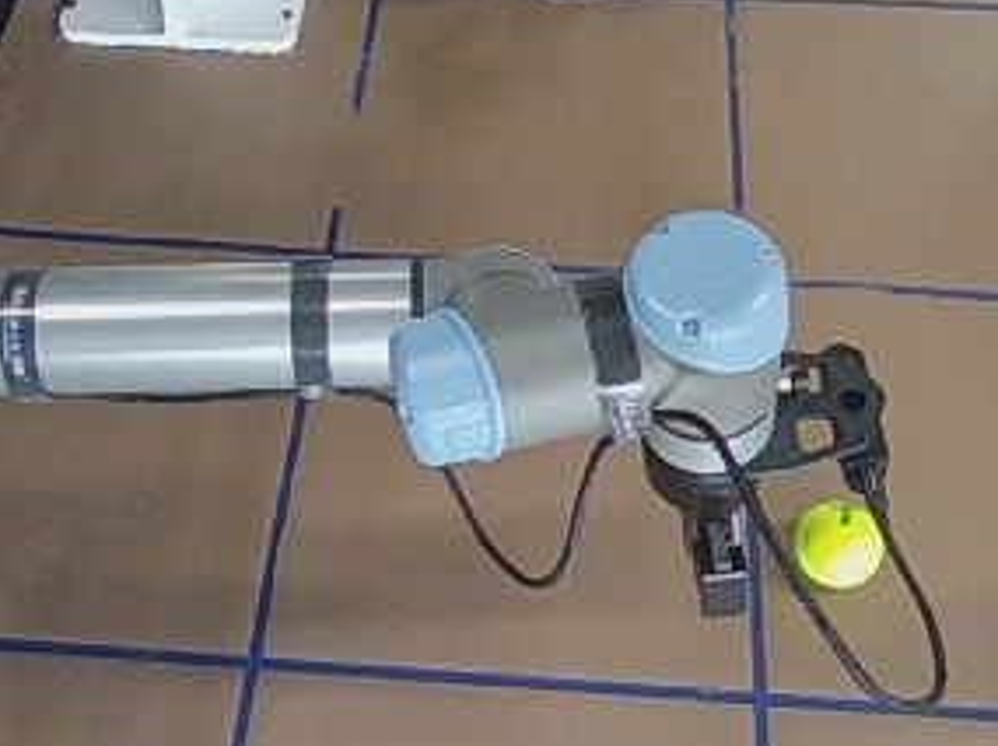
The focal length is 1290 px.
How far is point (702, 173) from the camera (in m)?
1.308
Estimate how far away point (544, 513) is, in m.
1.090
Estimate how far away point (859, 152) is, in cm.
132.8
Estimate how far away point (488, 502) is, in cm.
109.8
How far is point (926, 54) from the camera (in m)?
1.410
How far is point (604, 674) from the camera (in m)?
1.014
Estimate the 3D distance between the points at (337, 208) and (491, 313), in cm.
69.0
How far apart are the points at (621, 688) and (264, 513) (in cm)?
33.1
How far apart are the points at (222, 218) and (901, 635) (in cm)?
72.9
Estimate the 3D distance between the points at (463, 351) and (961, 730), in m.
0.611
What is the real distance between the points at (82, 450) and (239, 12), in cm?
54.2
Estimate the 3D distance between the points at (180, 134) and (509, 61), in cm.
35.8
